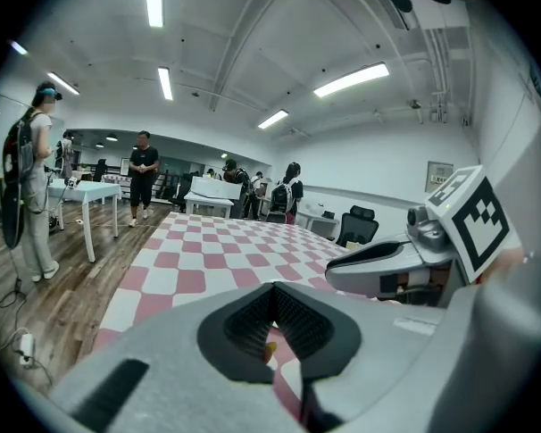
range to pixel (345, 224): 181 centimetres
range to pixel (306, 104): 275 centimetres
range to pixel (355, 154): 263 centimetres
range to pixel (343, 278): 12 centimetres
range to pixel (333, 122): 284 centimetres
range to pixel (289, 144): 467 centimetres
